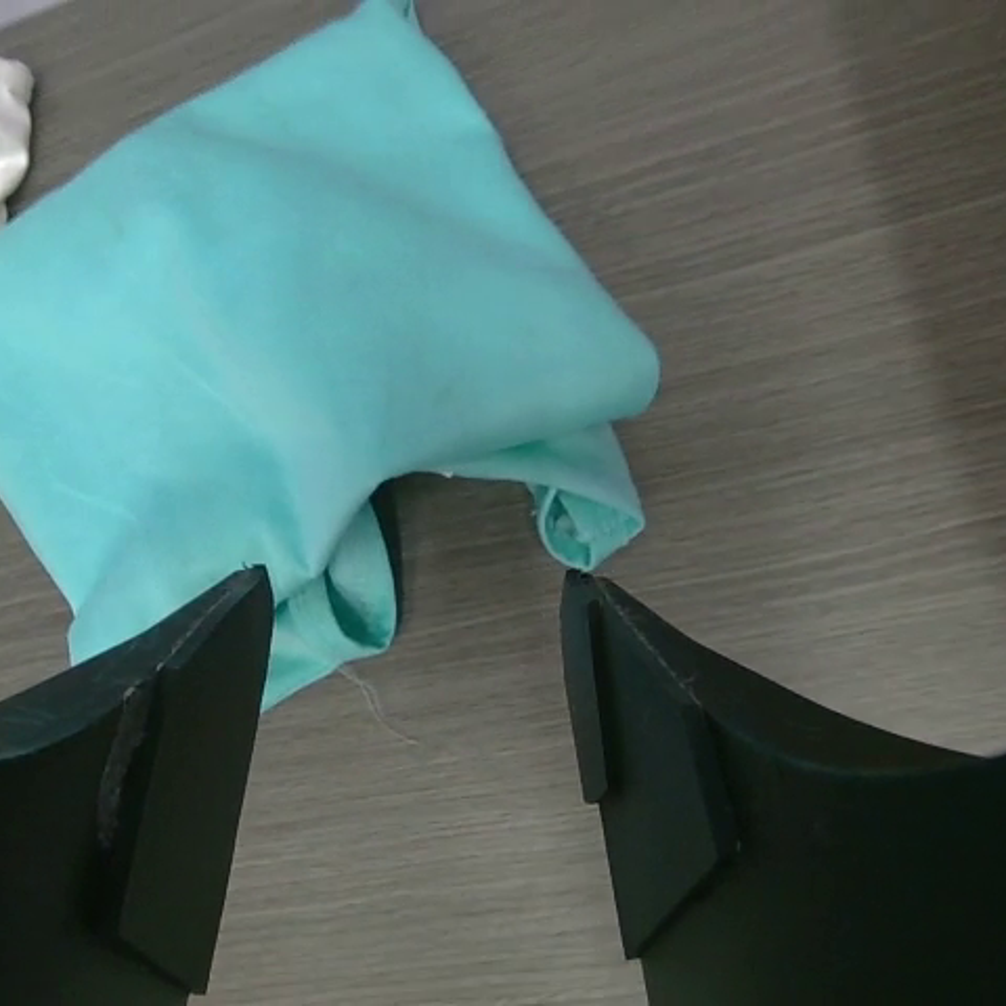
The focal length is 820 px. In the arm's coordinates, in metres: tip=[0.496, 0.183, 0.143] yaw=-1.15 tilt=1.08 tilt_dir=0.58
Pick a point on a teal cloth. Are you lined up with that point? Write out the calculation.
Teal cloth: pixel (304, 294)
Where the gripper would land if it went straight down: (535, 624)
Error right in the image ≈ -0.055 m
Error up in the image ≈ 0.093 m
Image right, in the arm's axes = (cos(yaw), sin(yaw)) = (cos(-1.15), sin(-1.15)) = (0.408, -0.913)
Image up, in the arm's axes = (-sin(yaw), cos(yaw)) = (0.913, 0.408)
Move = error right × image right + error up × image up = -0.055 × (0.408, -0.913) + 0.093 × (0.913, 0.408) = (0.062, 0.088) m
Goal = tip + move = (0.496, 0.183) + (0.062, 0.088) = (0.558, 0.271) m
Distance to move = √(0.062² + 0.088²) = 0.108 m
Lined up (within 0.02 m)? 0.108 ≥ 0.02, so no
